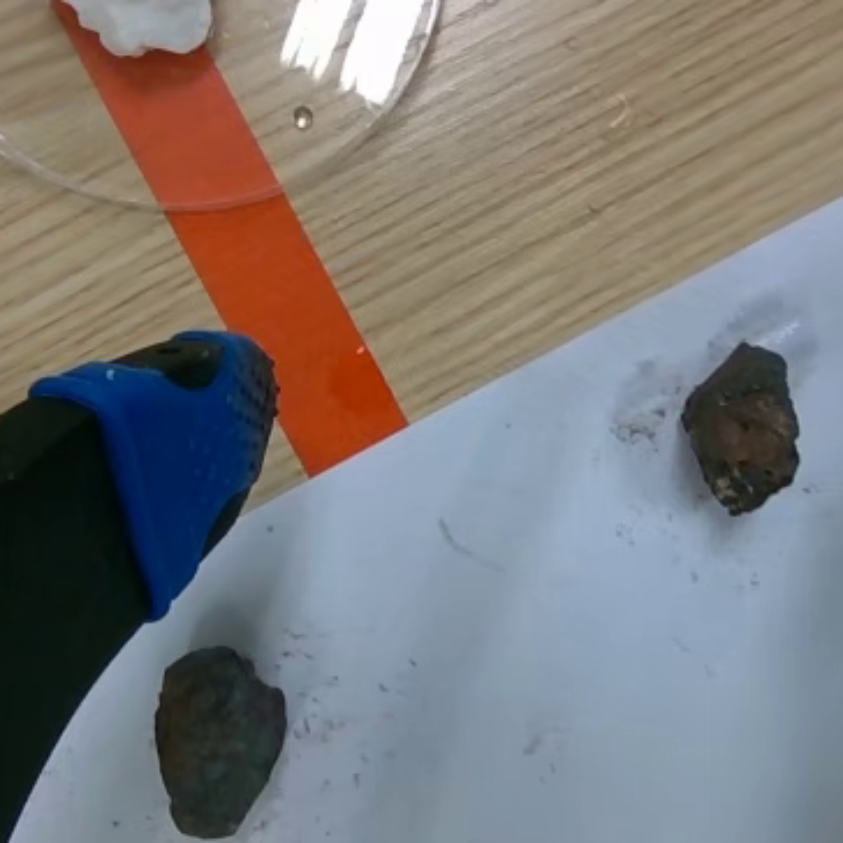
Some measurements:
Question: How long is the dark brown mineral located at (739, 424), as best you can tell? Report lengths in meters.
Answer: 0.027 meters, roughly.

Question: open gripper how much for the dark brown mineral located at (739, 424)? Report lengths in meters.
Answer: The dark brown mineral located at (739, 424): about 0.019 meters.

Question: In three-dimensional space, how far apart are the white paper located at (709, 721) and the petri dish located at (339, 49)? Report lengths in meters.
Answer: I'd say 0.141 meters.

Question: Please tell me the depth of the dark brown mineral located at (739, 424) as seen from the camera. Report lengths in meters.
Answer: About 0.155 meters.

